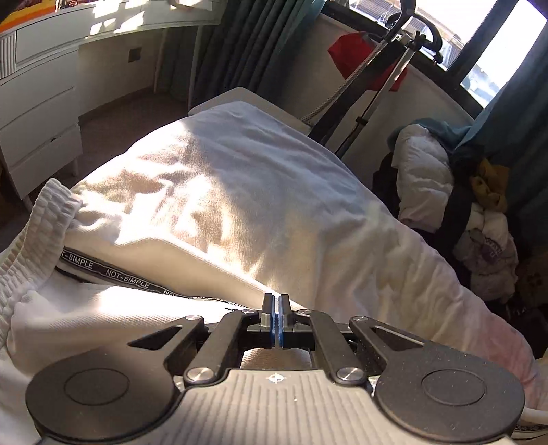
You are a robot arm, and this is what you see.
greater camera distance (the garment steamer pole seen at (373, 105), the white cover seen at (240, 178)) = garment steamer pole
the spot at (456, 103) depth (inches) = 37.2
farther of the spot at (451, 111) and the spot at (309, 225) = spot at (451, 111)
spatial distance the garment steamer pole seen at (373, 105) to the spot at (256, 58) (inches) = 28.6
